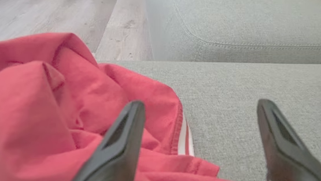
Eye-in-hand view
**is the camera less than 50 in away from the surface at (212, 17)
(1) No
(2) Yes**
(2)

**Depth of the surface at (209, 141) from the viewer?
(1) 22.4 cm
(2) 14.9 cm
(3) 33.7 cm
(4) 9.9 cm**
(1)

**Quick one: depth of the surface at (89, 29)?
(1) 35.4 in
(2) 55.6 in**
(2)

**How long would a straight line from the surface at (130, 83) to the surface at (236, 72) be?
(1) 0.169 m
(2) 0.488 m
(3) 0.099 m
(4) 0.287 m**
(1)

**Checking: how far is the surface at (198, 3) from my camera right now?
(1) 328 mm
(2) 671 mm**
(2)

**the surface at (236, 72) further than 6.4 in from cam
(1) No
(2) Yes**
(2)

